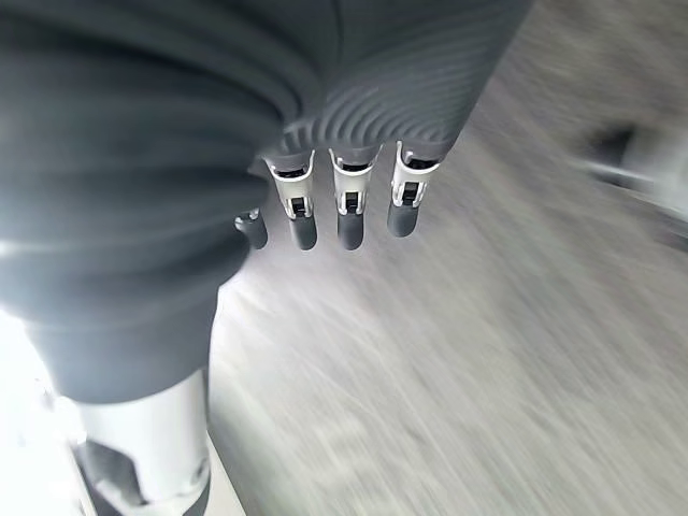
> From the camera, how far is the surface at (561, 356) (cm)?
About 62.4 cm
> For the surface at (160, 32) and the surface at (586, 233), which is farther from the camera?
The surface at (586, 233)
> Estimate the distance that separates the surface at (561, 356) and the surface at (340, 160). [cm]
About 68.0 cm
